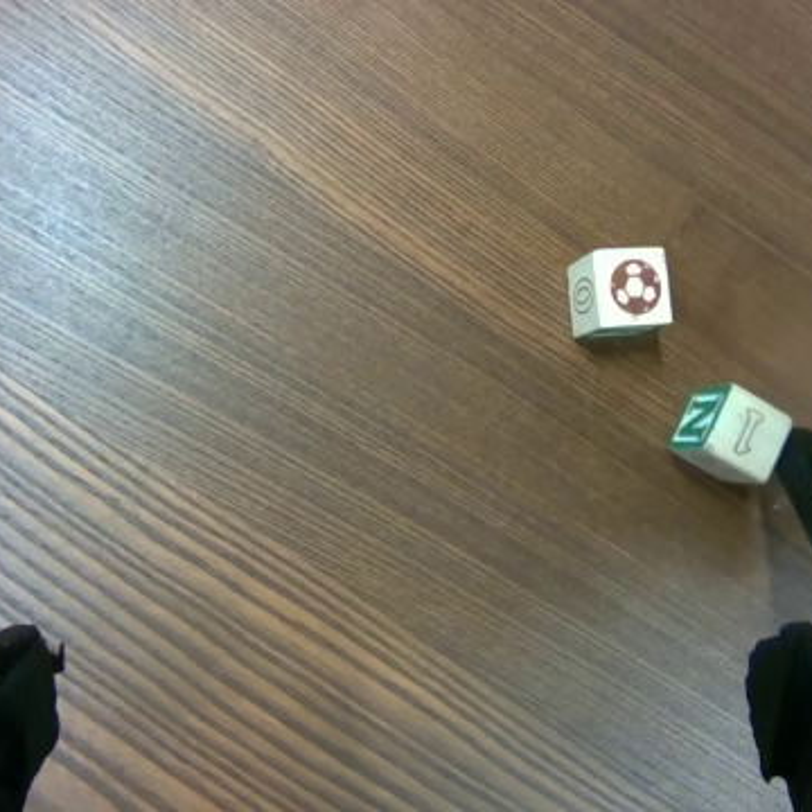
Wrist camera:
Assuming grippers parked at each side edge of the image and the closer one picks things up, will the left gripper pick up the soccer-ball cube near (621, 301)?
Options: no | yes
no
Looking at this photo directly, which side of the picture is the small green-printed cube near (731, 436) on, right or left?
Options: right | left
right
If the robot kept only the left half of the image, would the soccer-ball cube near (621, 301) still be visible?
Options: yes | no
no
